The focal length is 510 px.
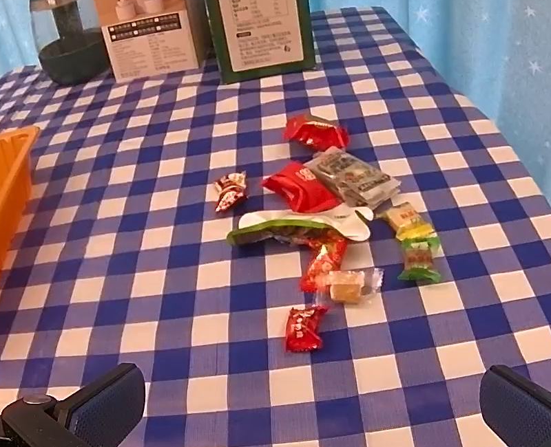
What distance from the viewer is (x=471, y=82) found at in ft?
3.108

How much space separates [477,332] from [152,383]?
0.228m

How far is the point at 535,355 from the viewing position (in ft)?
1.003

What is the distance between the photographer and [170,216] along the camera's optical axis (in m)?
0.480

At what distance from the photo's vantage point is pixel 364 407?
0.304 m

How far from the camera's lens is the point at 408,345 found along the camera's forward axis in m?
0.333

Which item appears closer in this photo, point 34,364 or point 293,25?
point 34,364

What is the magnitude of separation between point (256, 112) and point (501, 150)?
10.97 inches

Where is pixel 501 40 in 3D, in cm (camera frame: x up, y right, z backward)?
(35.4, 42.3, -87.6)

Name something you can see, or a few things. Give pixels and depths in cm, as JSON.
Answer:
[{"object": "checked tablecloth", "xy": [177, 320], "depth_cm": 38.3}, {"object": "wrapped snacks", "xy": [325, 217], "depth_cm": 41.7}]

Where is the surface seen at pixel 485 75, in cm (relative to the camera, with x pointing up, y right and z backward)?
(29.7, 40.8, -93.2)

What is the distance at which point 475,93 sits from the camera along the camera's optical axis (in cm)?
96.0

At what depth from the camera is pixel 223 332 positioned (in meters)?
0.368

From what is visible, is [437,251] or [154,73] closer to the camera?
[437,251]

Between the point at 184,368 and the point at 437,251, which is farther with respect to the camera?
the point at 437,251

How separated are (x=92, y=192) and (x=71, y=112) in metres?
0.229

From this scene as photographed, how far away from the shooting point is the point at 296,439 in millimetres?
294

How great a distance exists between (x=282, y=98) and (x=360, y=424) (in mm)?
417
